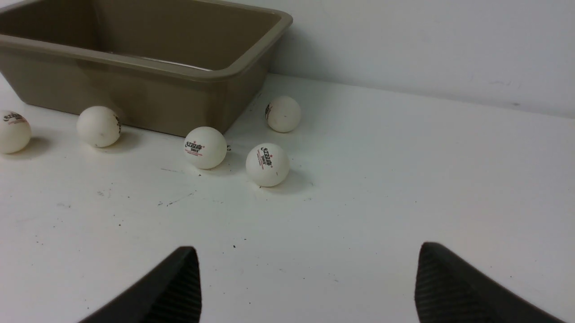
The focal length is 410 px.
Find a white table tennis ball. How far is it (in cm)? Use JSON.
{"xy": [15, 126], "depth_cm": 37.8}
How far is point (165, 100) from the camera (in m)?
0.398
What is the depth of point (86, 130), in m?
0.386
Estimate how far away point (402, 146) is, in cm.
45.8
